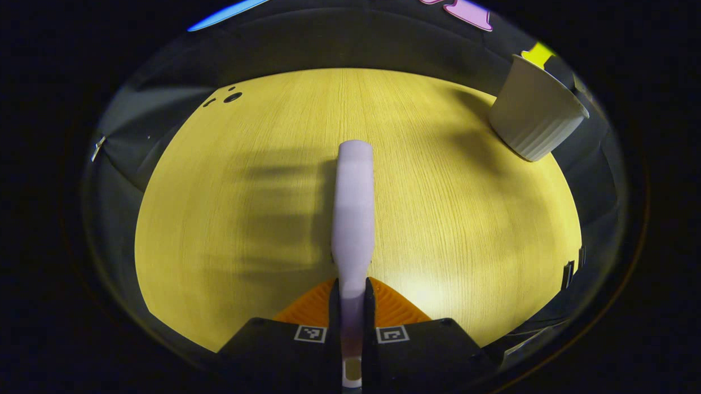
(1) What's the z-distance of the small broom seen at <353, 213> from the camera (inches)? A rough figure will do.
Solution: Approximately 5 inches.
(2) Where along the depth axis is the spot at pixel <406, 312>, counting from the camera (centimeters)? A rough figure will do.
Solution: Roughly 8 centimeters from the viewpoint.
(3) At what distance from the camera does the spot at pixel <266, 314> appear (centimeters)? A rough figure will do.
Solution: The spot at pixel <266, 314> sits about 15 centimeters away.
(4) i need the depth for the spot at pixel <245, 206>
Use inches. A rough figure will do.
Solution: I'd say 8 inches.
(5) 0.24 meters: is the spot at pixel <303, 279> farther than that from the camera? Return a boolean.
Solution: false
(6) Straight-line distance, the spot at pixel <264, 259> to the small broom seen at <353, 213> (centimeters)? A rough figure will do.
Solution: Looks like 13 centimeters.
